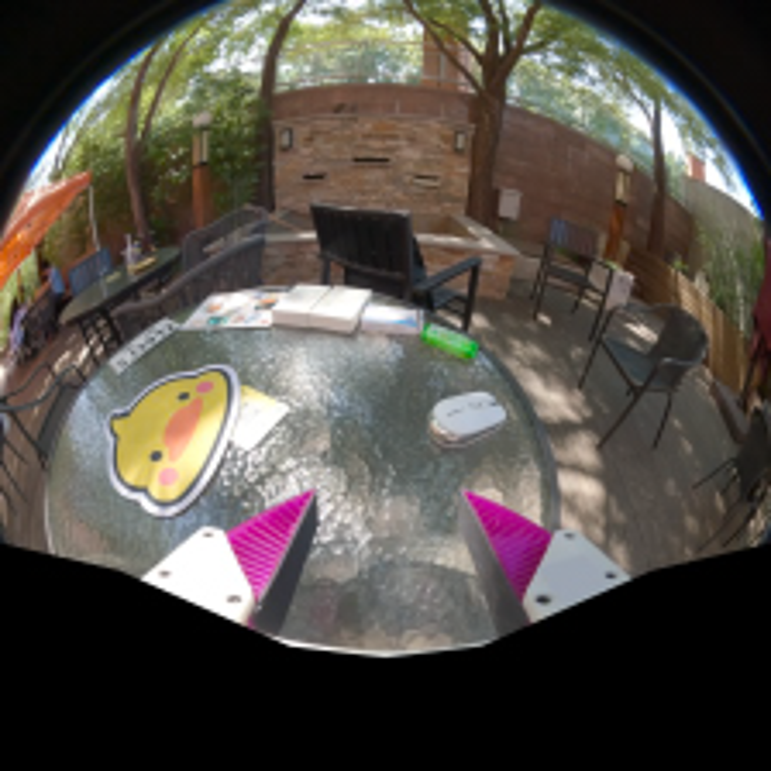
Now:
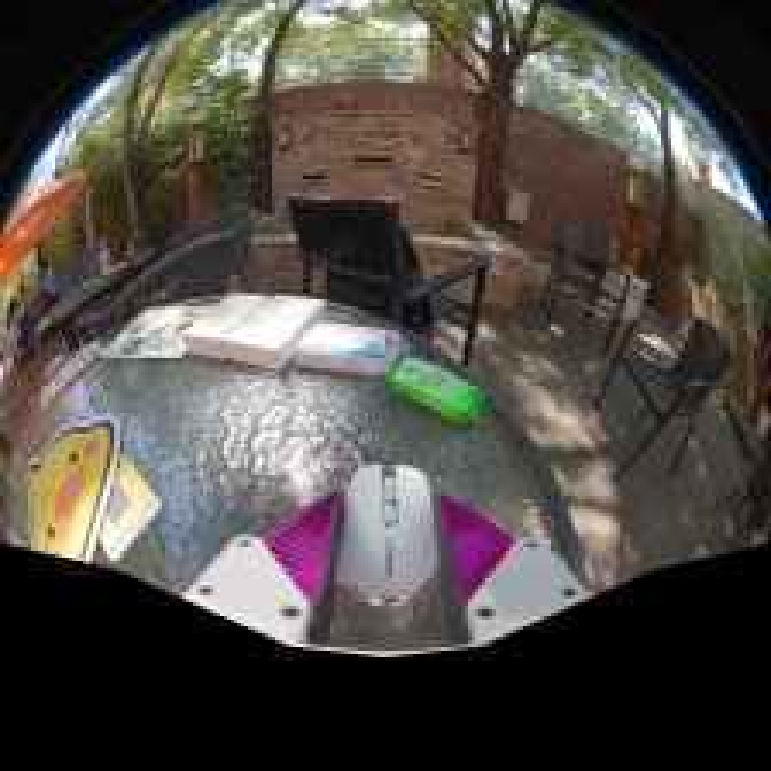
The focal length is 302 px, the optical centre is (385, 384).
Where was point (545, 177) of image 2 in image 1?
[536, 175]
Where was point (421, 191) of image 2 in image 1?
[417, 190]
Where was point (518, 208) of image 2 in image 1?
[509, 205]
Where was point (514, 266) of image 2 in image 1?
[505, 262]
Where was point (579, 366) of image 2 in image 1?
[566, 351]
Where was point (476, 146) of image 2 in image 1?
[470, 146]
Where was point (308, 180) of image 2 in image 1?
[308, 180]
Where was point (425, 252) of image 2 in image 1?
[423, 250]
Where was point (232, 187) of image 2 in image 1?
[235, 187]
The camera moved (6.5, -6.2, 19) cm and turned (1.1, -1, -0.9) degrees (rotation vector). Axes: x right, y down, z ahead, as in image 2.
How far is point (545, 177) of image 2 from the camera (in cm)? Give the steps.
Same point in image 1: (536, 175)
Lens distortion: too large to triangulate
Depth by eye ≈ 299.1 cm
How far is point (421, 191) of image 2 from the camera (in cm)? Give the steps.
Same point in image 1: (417, 190)
Lens distortion: too large to triangulate
Depth by eye ≈ 316.2 cm
